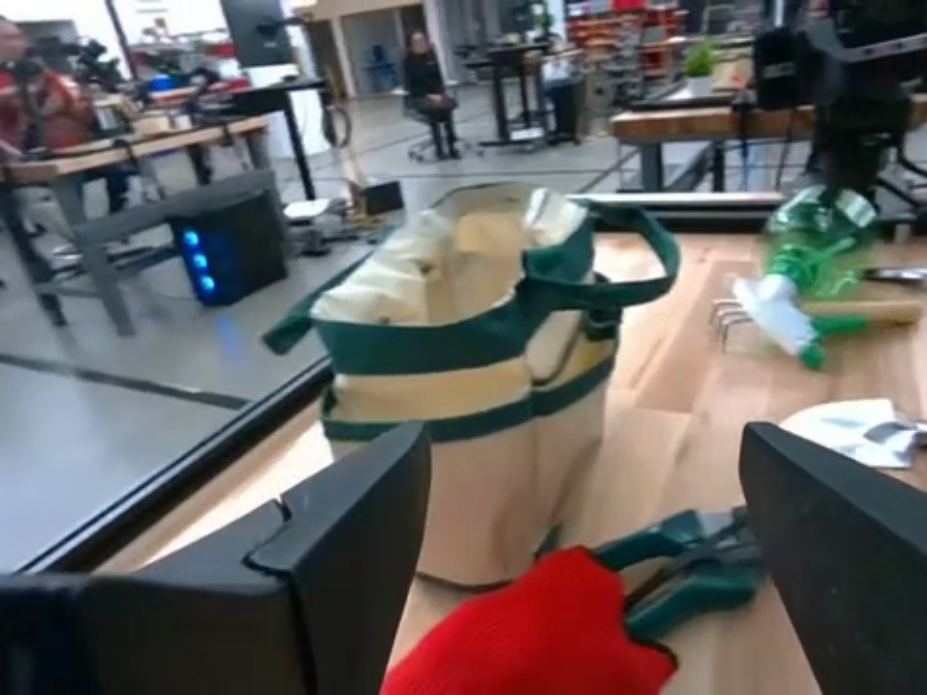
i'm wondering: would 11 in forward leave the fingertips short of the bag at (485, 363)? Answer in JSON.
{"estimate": false}
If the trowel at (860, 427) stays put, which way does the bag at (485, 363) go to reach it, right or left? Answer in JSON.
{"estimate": "right"}
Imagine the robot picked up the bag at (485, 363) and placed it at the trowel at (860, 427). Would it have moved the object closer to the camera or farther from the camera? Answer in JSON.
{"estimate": "farther"}
